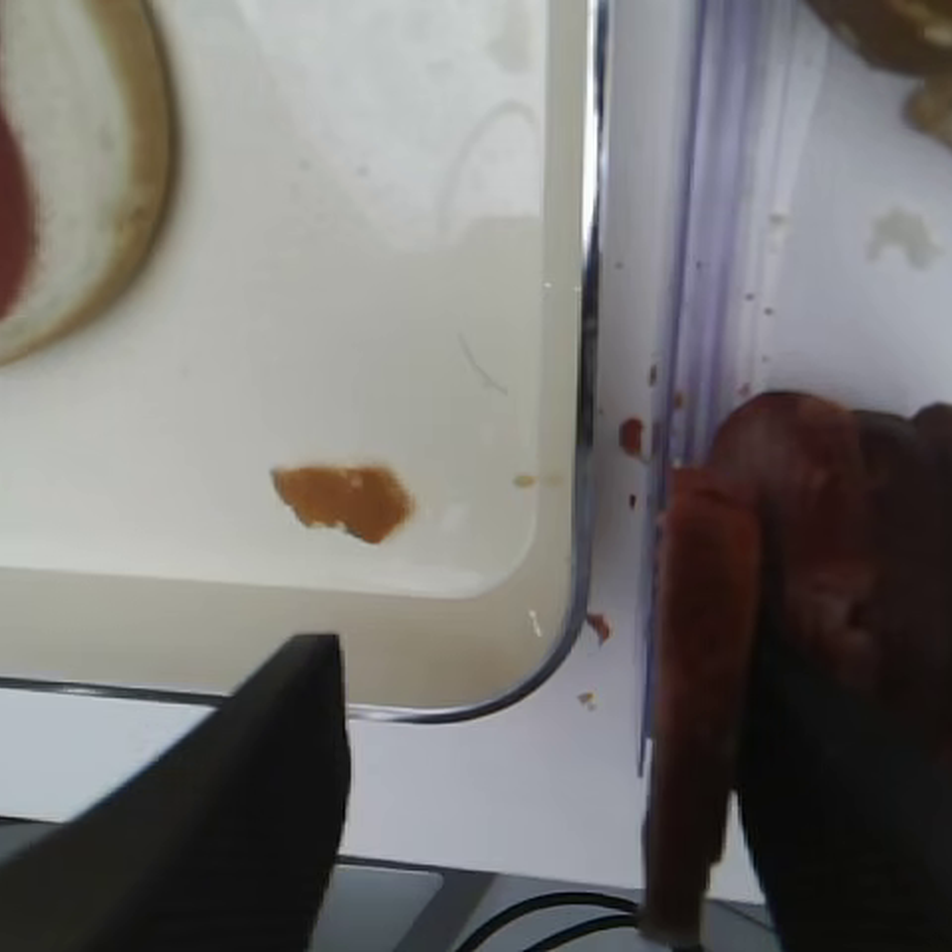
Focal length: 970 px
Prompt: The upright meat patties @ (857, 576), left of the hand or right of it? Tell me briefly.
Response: My answer: right.

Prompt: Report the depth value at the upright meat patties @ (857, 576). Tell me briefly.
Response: Roughly 11.8 cm from the viewpoint.

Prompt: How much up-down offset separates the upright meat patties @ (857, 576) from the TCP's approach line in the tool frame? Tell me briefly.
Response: Just 1.6 cm up.

